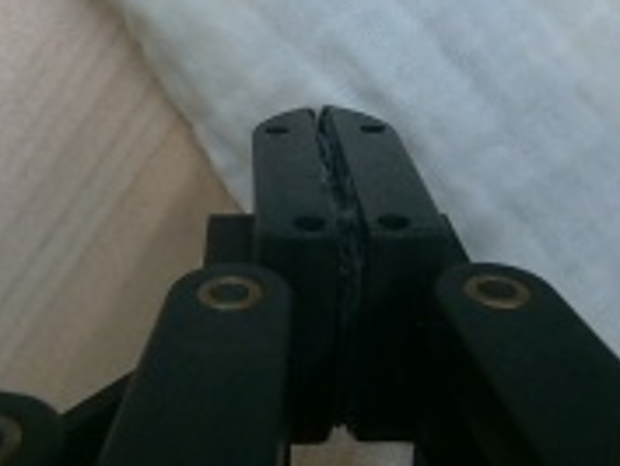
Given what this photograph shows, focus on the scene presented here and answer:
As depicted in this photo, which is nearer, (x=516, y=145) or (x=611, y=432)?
(x=611, y=432)

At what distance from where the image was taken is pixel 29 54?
0.11 metres

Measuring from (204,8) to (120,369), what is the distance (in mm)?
55

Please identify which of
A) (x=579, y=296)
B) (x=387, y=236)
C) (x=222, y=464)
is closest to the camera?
(x=222, y=464)

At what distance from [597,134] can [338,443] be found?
56 millimetres

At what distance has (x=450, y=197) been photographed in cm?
10.4

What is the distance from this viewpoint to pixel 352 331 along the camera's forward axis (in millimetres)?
81

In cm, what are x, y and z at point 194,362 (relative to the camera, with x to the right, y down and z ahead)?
(-1.0, 1.1, 6.4)

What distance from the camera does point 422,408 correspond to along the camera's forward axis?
83 mm

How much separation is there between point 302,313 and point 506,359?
2.2 cm

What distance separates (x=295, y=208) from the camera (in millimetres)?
82

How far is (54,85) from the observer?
0.11 meters

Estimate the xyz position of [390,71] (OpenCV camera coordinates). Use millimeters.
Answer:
(11, -22, 105)

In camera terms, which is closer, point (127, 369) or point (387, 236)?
point (387, 236)

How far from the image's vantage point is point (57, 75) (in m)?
0.11

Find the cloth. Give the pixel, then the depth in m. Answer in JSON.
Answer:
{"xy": [569, 29], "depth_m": 0.114}

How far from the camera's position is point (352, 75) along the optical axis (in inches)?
4.13
